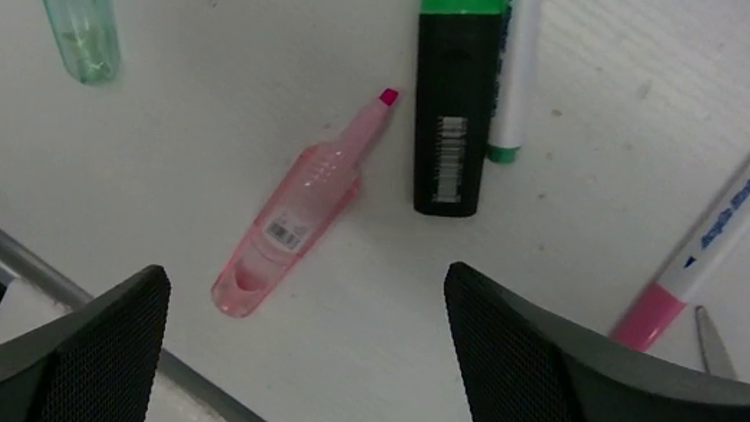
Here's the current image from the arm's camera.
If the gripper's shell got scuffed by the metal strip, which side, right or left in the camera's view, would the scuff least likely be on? right
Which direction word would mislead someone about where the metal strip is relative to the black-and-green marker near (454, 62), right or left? right
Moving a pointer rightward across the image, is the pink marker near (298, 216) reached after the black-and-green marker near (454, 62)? no
